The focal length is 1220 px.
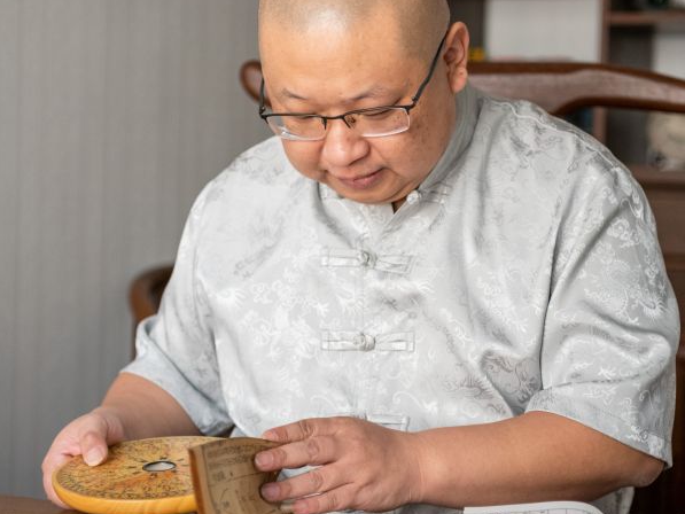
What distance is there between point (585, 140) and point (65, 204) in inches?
48.1

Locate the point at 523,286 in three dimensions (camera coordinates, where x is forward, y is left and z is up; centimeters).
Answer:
(144, -21, -3)

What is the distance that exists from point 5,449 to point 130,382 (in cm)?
79

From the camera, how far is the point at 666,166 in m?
3.19

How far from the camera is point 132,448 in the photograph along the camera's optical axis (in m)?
1.37

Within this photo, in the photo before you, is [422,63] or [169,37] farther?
[169,37]

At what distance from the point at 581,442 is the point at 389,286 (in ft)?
1.00

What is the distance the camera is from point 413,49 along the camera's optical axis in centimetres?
130

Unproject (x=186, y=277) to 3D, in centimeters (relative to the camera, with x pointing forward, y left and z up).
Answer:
(163, 21, -3)

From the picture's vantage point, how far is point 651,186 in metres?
3.08

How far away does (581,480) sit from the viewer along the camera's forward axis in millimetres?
1322

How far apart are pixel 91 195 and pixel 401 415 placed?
1216 mm

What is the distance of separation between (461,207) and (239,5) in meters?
1.59

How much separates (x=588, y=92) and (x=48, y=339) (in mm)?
1175

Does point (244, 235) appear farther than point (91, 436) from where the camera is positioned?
Yes

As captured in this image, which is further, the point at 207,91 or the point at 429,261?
the point at 207,91

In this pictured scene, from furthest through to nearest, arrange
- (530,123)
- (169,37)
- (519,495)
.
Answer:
(169,37)
(530,123)
(519,495)

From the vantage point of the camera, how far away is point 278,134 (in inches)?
55.4

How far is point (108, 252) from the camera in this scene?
2.54 metres

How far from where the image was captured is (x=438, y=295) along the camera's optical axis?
1.46 metres

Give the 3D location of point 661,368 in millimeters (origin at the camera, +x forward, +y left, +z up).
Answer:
(1362, -357, -125)

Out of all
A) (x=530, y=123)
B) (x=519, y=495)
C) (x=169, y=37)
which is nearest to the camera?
(x=519, y=495)

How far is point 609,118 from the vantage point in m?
3.38
